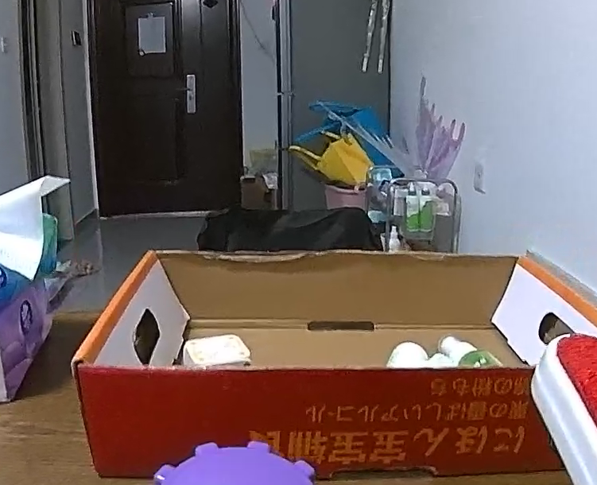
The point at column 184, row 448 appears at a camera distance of 294 mm.
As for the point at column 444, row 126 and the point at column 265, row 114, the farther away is the point at column 265, row 114.
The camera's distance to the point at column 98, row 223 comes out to 4372 mm.
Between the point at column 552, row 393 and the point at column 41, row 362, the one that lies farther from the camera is the point at column 41, row 362.
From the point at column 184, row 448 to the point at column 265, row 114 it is 4470 mm.
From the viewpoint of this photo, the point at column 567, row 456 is 189 mm away.
